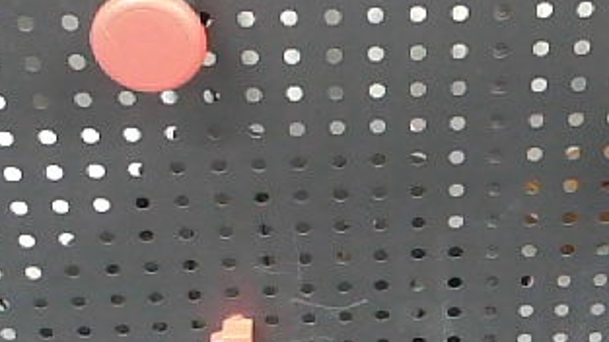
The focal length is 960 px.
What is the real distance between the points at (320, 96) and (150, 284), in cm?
11.4
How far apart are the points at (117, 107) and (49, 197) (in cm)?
5.2
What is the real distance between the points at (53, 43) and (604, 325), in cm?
25.8
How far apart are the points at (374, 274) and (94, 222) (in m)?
0.117
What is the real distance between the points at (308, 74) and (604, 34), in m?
0.114
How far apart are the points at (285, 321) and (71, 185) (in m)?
0.108
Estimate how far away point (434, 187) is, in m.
0.391
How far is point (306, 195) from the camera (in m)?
0.389
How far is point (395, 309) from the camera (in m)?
0.418
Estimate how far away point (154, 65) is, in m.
0.332
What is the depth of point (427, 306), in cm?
41.7
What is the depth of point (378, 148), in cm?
38.2
